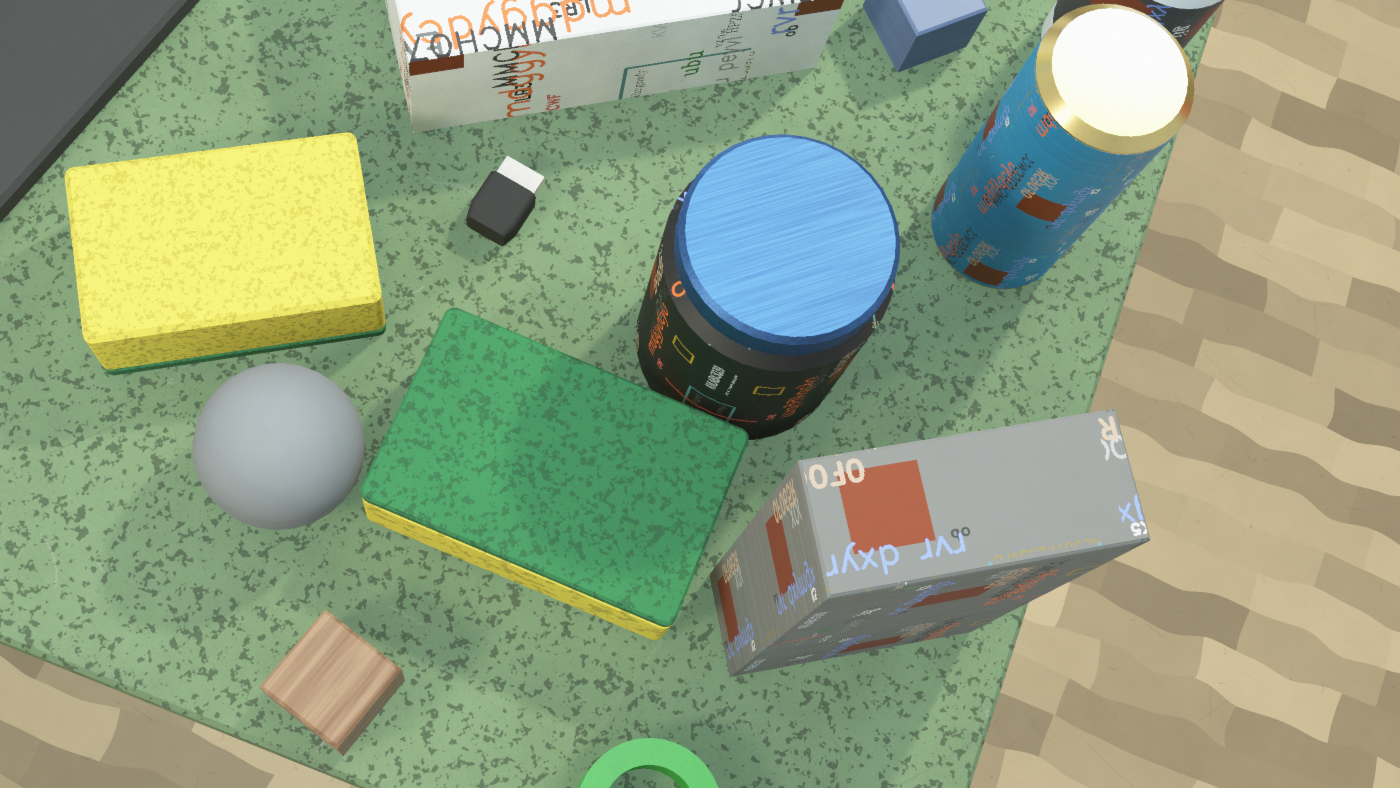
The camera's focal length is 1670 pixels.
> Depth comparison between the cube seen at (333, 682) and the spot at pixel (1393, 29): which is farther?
The spot at pixel (1393, 29).
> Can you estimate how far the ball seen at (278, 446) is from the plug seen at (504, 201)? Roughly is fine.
14 centimetres.
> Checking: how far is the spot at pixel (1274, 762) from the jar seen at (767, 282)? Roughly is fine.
104 centimetres.
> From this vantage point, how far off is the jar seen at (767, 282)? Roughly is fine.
52 centimetres.
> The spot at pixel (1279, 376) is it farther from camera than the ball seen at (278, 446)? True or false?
True.
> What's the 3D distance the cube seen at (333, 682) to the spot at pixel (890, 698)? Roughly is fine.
20 centimetres.
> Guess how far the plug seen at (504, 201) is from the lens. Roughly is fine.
62 centimetres.
